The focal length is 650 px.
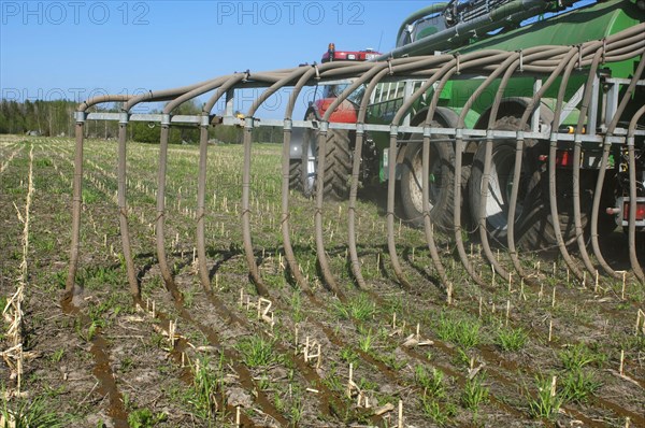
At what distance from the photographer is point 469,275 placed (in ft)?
16.0

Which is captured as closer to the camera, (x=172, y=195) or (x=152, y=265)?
(x=152, y=265)

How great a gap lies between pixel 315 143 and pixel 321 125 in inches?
190

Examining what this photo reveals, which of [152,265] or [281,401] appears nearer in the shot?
[281,401]

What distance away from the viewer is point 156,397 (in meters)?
2.58

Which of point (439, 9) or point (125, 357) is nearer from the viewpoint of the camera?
point (125, 357)

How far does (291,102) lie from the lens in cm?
445

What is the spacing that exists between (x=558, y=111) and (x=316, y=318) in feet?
8.28

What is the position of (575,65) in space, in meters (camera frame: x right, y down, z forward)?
(1.88, -1.11, 4.82)

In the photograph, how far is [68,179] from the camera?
34.9 ft

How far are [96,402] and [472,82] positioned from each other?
512 centimetres

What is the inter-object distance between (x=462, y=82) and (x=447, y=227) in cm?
153

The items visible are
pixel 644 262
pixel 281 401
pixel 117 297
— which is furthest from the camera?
pixel 644 262

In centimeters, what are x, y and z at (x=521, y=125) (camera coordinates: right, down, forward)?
(151, -67, 489)

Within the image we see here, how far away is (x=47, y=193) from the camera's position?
8.66 m

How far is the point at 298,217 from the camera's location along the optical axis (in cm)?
743

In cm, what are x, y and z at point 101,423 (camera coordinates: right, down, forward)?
(-79, 75, 232)

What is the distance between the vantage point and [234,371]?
113 inches

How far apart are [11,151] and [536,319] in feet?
59.1

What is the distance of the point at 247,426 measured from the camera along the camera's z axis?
93.9 inches

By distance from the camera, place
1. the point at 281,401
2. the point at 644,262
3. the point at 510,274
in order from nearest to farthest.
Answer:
the point at 281,401, the point at 510,274, the point at 644,262

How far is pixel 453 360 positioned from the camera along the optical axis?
10.2ft

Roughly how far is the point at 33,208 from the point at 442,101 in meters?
4.66
